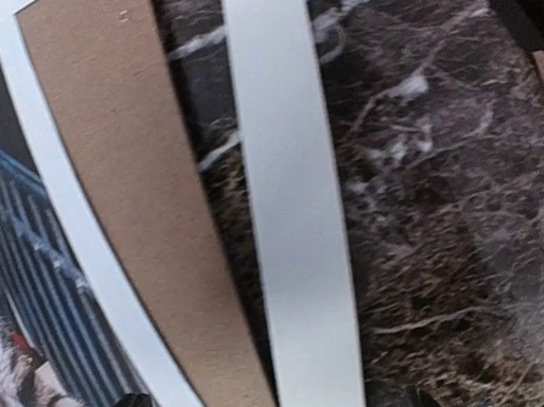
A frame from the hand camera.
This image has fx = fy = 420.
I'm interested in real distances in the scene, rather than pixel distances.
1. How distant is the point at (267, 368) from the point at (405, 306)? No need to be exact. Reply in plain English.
Close to 5 cm.
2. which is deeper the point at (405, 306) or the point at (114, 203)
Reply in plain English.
The farther one is the point at (114, 203).
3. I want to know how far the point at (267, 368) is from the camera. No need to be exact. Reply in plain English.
Around 12 cm.
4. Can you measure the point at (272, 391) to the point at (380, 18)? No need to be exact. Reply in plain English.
Straight line: 12 cm.
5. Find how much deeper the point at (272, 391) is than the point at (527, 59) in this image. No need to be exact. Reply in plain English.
I'd say 2 cm.
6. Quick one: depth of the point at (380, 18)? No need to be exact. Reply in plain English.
The depth is 11 cm.
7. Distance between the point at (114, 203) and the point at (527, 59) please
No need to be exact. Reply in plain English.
~14 cm
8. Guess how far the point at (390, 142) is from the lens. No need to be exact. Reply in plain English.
Roughly 11 cm.
